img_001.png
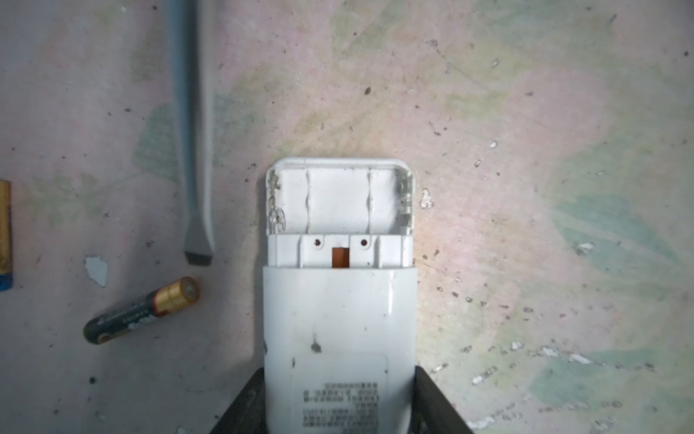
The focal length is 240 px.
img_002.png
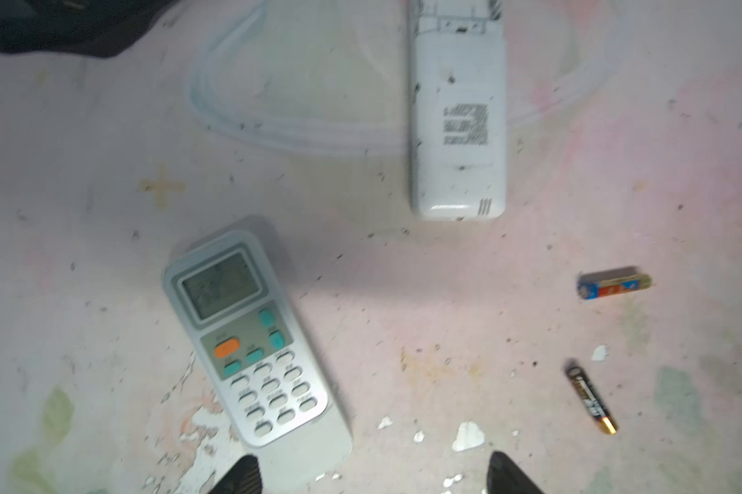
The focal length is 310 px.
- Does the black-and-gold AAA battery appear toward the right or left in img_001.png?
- left
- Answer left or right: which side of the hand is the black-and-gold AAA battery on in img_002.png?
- right
